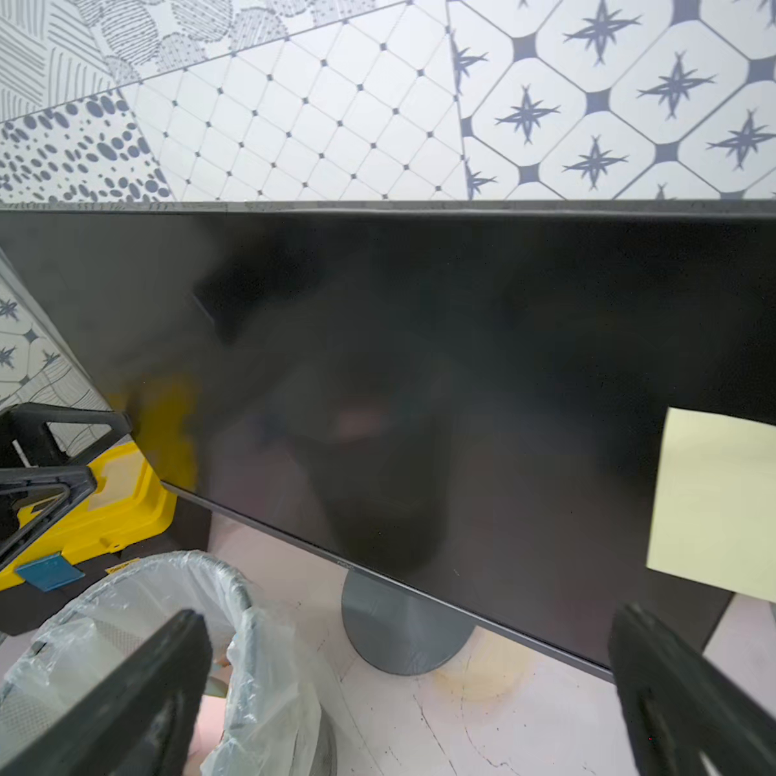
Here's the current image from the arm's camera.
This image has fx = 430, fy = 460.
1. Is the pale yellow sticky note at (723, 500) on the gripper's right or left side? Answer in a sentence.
With the gripper as reference, the pale yellow sticky note at (723, 500) sits to the right.
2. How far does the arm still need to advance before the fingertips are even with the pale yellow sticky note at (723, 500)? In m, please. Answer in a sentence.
The gripper's remaining advance to be level with the pale yellow sticky note at (723, 500) is 0.092 meters.
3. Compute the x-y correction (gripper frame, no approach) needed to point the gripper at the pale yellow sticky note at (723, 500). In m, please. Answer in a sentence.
The alignment correction needed for the pale yellow sticky note at (723, 500) in the gripper's frame is 0.144 meters to the right and 0.046 meters down.
